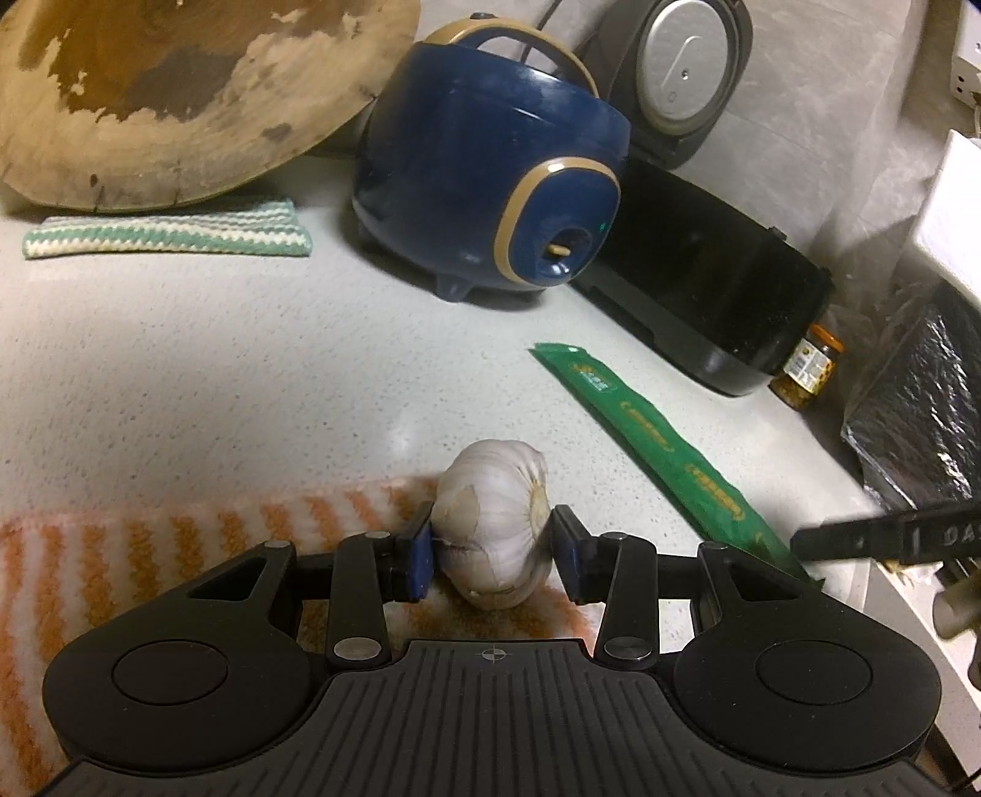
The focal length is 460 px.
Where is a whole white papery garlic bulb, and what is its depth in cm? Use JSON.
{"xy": [492, 502], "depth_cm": 12.8}
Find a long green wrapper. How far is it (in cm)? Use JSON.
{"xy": [723, 515], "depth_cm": 23.0}
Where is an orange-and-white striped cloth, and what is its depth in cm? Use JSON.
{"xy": [141, 563], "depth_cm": 10.6}
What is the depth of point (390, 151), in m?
0.280
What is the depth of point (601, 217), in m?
0.318
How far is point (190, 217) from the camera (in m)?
0.275
